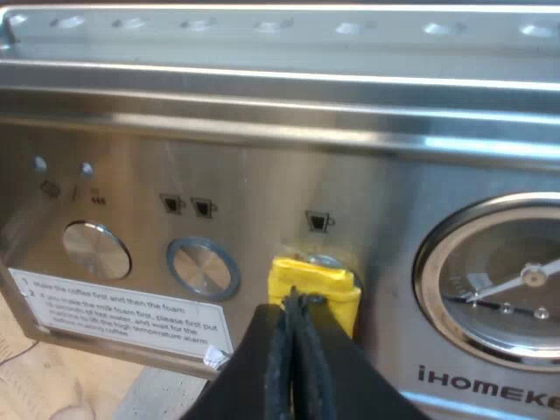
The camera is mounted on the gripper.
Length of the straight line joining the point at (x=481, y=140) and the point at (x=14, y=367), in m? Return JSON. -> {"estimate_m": 0.464}
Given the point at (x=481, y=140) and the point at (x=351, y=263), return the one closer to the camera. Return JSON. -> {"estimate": "point at (x=481, y=140)"}
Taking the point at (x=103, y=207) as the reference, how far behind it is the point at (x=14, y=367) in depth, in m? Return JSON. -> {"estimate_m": 0.323}
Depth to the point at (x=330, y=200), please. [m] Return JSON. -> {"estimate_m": 0.113}
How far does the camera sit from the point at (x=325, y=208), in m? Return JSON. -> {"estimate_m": 0.115}
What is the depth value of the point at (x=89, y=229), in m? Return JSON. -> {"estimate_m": 0.131}
